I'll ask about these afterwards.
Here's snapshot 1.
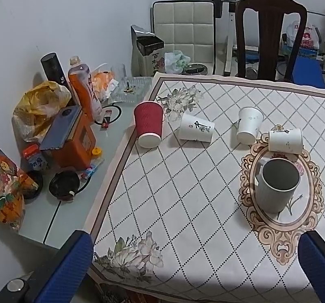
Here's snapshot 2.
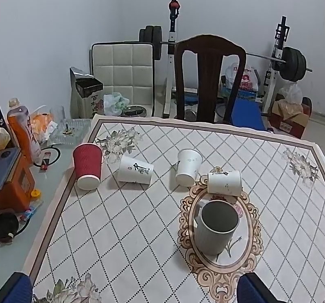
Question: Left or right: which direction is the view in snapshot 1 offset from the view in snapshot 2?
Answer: Left

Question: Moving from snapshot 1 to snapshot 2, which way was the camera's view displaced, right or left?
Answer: Right

